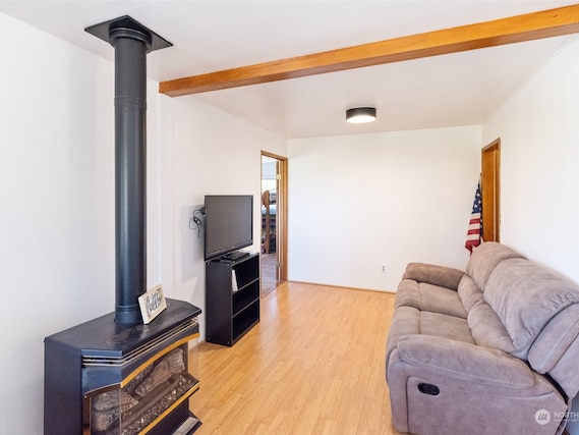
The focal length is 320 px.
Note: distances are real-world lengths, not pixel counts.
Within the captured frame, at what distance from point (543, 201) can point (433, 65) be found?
1206 mm

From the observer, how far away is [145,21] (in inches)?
62.7

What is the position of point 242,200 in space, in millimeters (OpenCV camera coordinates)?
(-506, -188, 3401)

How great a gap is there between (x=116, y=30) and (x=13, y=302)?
4.87 ft

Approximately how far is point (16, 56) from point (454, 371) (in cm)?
275

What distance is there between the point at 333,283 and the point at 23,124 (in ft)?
13.3

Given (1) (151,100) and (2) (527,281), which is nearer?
(2) (527,281)

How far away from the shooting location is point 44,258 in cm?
170

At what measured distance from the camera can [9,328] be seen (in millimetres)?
1554

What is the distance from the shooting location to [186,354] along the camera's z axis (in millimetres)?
1917

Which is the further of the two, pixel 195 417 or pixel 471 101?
pixel 471 101

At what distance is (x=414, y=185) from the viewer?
4.30m

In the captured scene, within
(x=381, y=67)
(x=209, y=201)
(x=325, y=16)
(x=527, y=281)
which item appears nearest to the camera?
(x=325, y=16)

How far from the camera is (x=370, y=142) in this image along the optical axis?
4482 millimetres

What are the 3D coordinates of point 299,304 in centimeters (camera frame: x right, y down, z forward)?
(13, 111, 406)

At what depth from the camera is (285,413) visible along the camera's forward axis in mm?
2035

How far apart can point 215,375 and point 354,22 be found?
254 cm

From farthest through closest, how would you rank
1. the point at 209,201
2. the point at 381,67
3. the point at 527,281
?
the point at 209,201 > the point at 381,67 > the point at 527,281

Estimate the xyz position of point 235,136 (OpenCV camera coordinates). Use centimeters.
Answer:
(-61, -92, 356)

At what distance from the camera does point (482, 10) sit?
1502 mm

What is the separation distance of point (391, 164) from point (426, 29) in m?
2.84

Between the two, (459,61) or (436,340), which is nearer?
(436,340)

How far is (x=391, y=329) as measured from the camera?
2.19 meters
